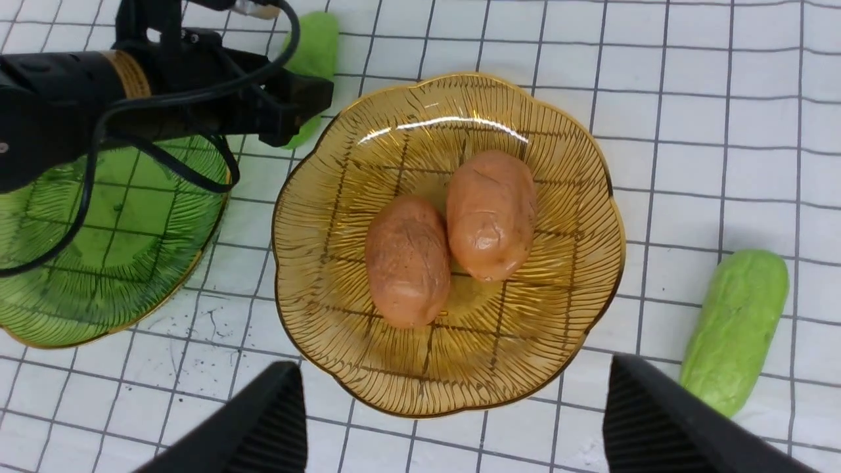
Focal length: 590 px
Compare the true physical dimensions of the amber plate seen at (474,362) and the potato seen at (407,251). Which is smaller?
the potato
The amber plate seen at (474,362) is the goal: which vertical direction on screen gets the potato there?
down
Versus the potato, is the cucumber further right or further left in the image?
right
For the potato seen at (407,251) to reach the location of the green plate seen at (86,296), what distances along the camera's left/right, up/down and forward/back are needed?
27.0 cm left / 3.8 cm down / 10.0 cm forward
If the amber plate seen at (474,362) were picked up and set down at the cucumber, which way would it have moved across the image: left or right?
right
